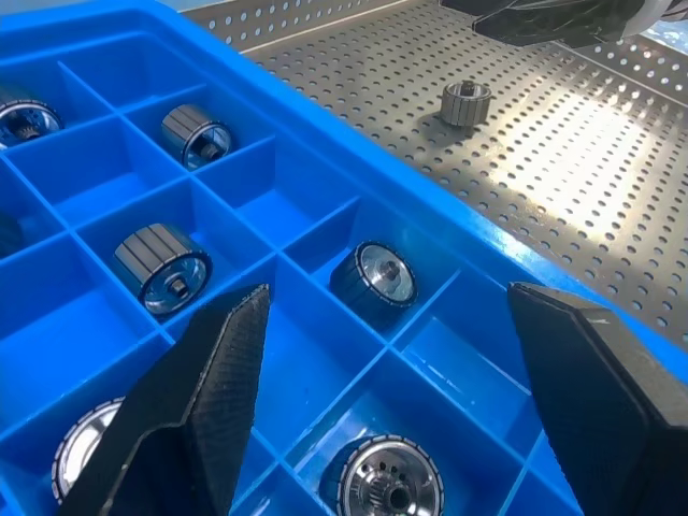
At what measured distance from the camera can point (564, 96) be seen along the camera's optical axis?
42.2 centimetres

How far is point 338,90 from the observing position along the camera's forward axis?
0.351m

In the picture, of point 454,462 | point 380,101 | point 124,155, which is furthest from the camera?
point 380,101

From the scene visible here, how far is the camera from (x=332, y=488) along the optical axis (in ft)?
0.426

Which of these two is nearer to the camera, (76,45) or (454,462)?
(454,462)

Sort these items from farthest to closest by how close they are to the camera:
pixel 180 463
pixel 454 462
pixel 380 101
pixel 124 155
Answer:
pixel 380 101, pixel 124 155, pixel 454 462, pixel 180 463

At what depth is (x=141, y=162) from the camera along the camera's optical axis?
0.677 ft

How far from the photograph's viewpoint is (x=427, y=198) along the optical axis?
0.175 meters

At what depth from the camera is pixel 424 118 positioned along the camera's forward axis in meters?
0.344

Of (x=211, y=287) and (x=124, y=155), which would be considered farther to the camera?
(x=124, y=155)

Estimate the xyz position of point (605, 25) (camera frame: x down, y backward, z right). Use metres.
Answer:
(-0.129, -0.230, 0.143)

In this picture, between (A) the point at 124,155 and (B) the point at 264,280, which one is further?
(A) the point at 124,155

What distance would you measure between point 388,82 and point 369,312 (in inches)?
10.80

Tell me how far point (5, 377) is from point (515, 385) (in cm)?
19.7

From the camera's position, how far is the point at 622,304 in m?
0.251

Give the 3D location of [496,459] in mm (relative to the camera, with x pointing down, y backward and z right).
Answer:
(65, -136, 49)

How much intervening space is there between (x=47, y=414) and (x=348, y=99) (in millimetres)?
301

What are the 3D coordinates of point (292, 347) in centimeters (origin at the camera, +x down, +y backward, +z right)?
(3.7, -17.5, -2.2)

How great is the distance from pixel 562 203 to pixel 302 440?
260 mm

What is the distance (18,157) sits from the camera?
175 mm

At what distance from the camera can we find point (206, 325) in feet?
0.246

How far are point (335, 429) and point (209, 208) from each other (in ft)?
0.348
